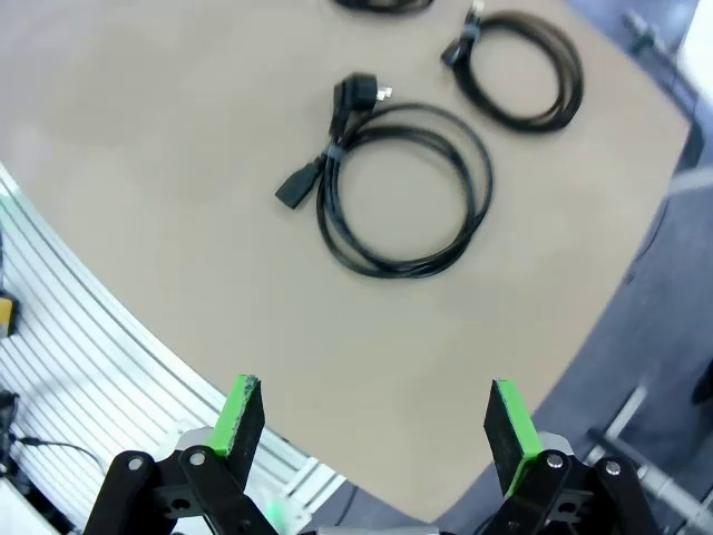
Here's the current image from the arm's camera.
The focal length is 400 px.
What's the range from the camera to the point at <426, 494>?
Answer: About 38.2cm.
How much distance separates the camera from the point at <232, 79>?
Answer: About 37.6cm.
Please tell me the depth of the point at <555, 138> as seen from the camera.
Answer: About 37.3cm.
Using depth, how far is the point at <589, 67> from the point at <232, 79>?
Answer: About 40.5cm.
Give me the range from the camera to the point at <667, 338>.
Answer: About 127.0cm.
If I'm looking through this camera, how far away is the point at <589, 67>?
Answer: About 37.1cm.
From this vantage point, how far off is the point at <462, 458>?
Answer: About 38.0cm.
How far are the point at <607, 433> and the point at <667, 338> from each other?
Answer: About 45.4cm.
